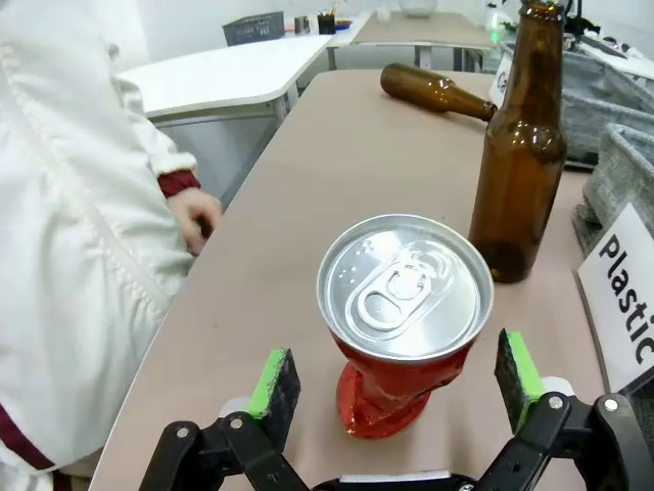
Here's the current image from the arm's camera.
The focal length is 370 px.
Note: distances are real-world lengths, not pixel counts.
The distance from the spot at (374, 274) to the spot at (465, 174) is 294 mm.
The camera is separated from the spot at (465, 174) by 359 mm.
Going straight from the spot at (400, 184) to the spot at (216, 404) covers 257 mm.
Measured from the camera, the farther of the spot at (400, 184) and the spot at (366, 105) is the spot at (366, 105).
